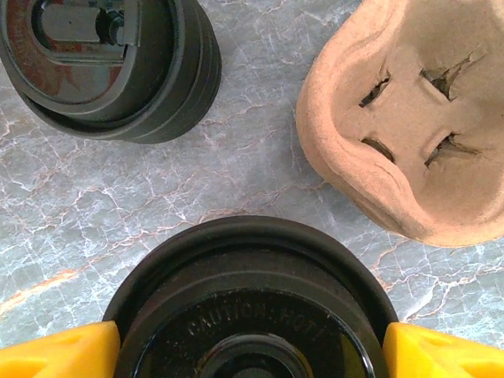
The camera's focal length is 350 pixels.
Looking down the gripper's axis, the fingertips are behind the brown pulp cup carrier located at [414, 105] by 0.114 m.
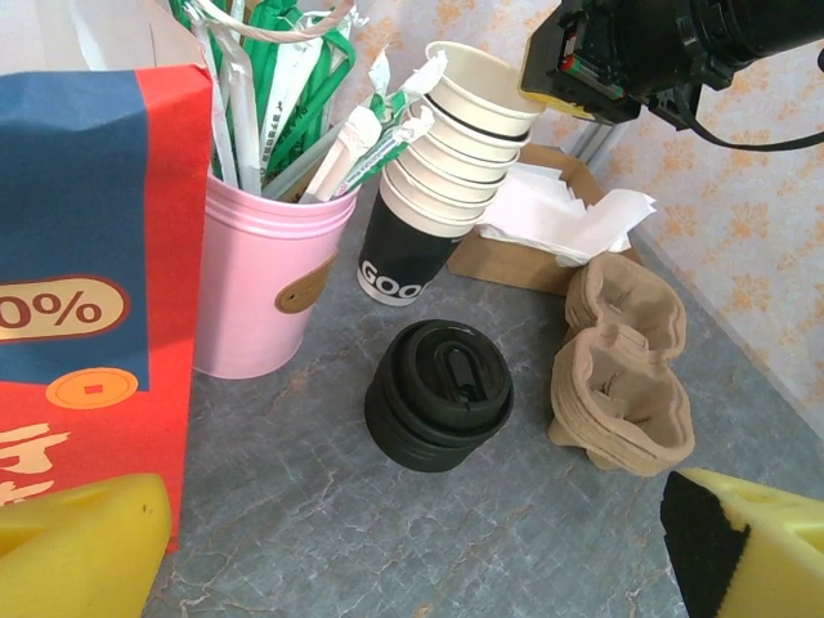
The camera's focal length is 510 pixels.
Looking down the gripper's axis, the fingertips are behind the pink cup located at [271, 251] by 0.180 m.
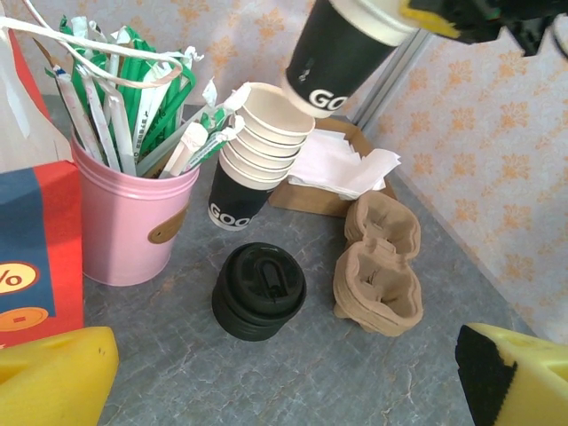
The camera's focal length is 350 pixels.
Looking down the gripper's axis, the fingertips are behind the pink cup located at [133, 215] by 0.185 m.
